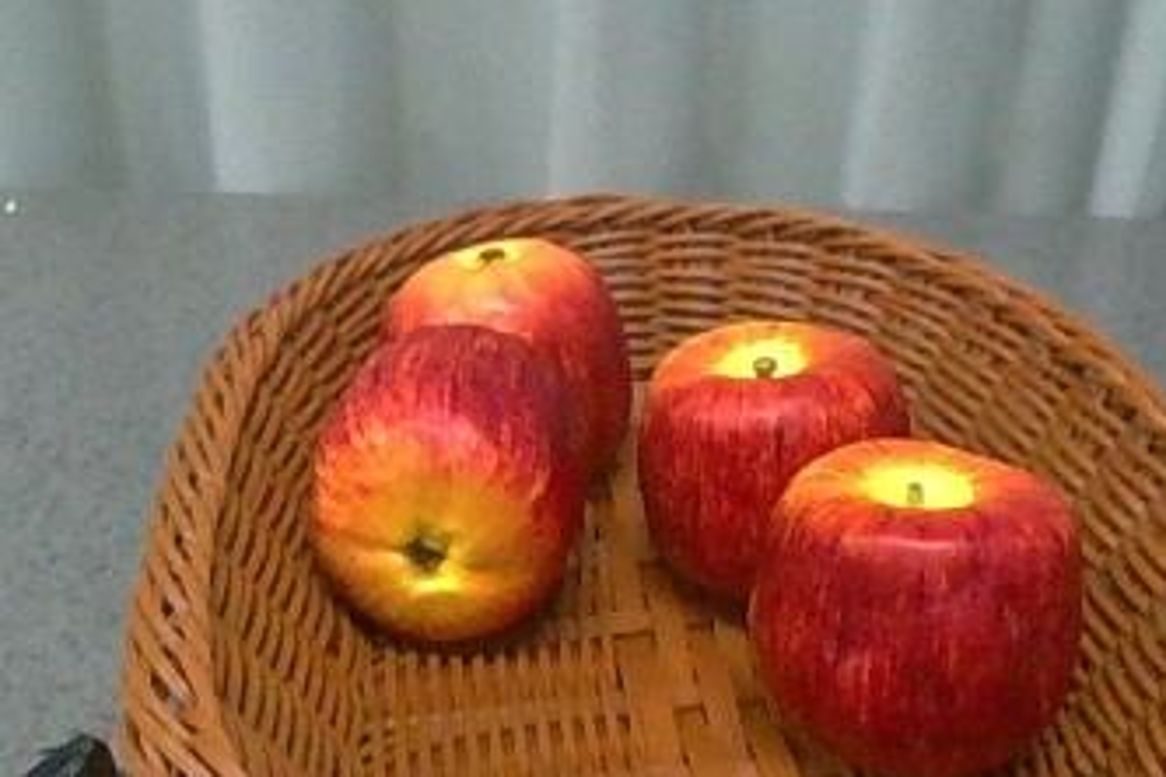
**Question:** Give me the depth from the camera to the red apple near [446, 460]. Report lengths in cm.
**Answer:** 31.1

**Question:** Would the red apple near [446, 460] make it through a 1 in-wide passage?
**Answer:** No

